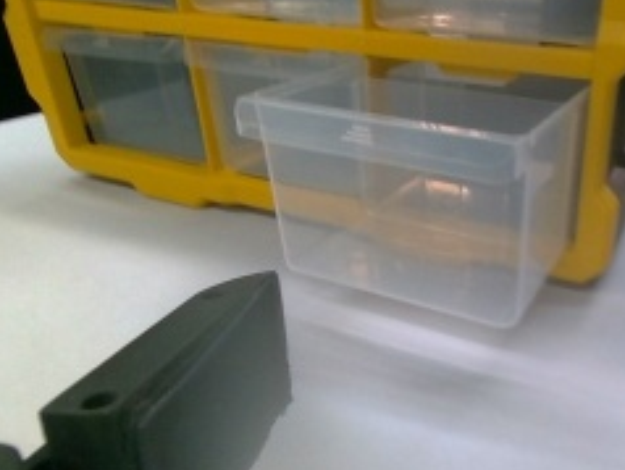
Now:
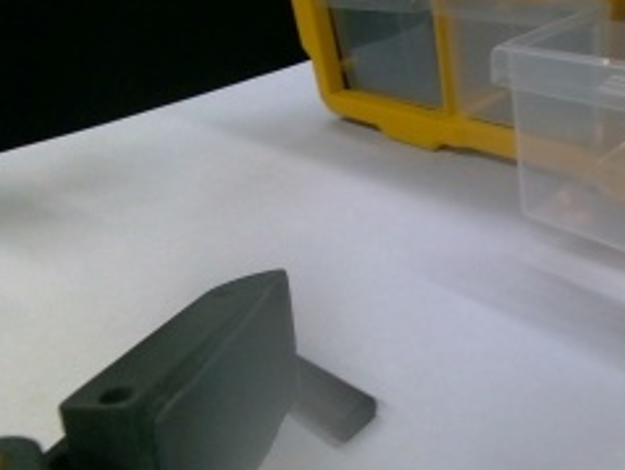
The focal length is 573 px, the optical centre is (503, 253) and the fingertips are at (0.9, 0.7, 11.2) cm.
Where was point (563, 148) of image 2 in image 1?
[331, 200]
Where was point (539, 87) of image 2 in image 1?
[290, 139]
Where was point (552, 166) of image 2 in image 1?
[318, 218]
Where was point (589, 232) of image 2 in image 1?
[355, 281]
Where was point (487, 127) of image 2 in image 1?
[257, 182]
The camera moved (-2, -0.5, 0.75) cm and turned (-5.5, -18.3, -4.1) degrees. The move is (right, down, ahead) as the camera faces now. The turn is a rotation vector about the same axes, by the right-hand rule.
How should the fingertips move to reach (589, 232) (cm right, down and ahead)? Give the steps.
Same point in image 1: (355, 281)
Lens distortion: small
Without the rotation = (355, 281) rotated by (5.5, 18.3, 4.1) degrees = (542, 222)
Disparity in x = 542 - 589 = -47 px
Pixels from centre = 542 - 503 = 39 px
Depth = (focal length × move right - pixels from centre × move ahead) / disparity = (573 × (-2) - 39 × 0.75) / (-47) = (-1146 - 29.25) / (-47) = -1175.25 / (-47) = 25.0 cm
Right of the camera = (x - centre x) × depth / focal length = (589 - 503) × 25.0 / 573 = 3.8 cm
Down from the camera = (y - centre y) × depth / focal length = (232 - 253) × 25.0 / 573 = -0.9 cm
From the fingertips = (right, down, depth) - fingertips = (3.8, -0.9, 25.0) - (0.9, 0.7, 11.2) = (2.9, -1.6, 13.8) cm
Between the fingers? no
